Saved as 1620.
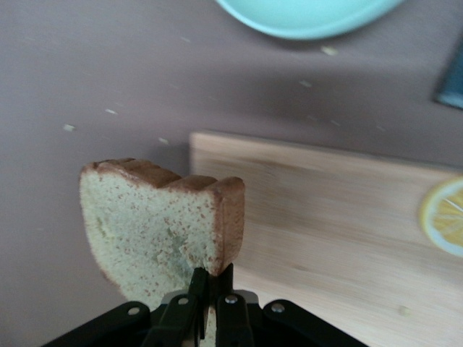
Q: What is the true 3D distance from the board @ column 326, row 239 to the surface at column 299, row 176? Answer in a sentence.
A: Measured point to point, the board @ column 326, row 239 and the surface at column 299, row 176 are 2.2 inches apart.
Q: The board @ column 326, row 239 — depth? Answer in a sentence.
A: From the look of it, the board @ column 326, row 239 is 8.8 inches from the camera.
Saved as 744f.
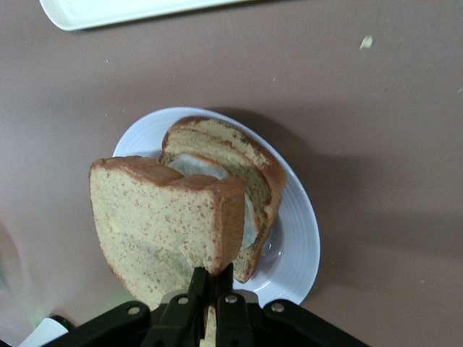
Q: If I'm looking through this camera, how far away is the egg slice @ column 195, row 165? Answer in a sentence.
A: The depth of the egg slice @ column 195, row 165 is 7.7 inches.
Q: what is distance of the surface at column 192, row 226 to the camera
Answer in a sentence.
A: Seen from the camera, the surface at column 192, row 226 lies at a depth of 5.6 inches.
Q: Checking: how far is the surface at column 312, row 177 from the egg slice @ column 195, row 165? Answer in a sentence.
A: The segment joining the surface at column 312, row 177 and the egg slice @ column 195, row 165 has a length of 3.7 inches.
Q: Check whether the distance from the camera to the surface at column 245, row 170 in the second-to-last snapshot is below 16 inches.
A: yes
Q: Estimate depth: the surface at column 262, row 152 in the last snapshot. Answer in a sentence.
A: Seen from the camera, the surface at column 262, row 152 in the last snapshot lies at a depth of 7.2 inches.
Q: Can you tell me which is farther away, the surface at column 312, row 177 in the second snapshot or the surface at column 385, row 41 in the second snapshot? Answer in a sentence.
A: Between the surface at column 312, row 177 in the second snapshot and the surface at column 385, row 41 in the second snapshot, the more distant from the lens is the surface at column 312, row 177 in the second snapshot.
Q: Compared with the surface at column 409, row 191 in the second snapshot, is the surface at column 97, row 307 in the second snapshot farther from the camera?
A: yes
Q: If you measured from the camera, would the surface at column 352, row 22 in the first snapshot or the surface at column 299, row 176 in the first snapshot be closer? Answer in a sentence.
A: Looking at the surface at column 352, row 22 in the first snapshot and the surface at column 299, row 176 in the first snapshot, the camera sits closer to the surface at column 352, row 22 in the first snapshot.
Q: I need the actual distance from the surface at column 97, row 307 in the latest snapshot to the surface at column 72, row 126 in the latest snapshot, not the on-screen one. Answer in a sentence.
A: The distance from the surface at column 97, row 307 in the latest snapshot to the surface at column 72, row 126 in the latest snapshot is 12.1 inches.
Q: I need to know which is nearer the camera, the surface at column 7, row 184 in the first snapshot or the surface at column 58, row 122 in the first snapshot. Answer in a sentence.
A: Between the surface at column 7, row 184 in the first snapshot and the surface at column 58, row 122 in the first snapshot, the one closer to the camera is the surface at column 58, row 122 in the first snapshot.
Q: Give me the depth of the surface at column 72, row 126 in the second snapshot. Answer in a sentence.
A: Along the camera's viewing axis, the surface at column 72, row 126 in the second snapshot is 13.1 inches out.
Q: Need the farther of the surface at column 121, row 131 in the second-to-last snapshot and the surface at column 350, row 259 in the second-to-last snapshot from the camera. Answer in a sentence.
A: Of the surface at column 121, row 131 in the second-to-last snapshot and the surface at column 350, row 259 in the second-to-last snapshot, the more distant from the viewpoint is the surface at column 121, row 131 in the second-to-last snapshot.
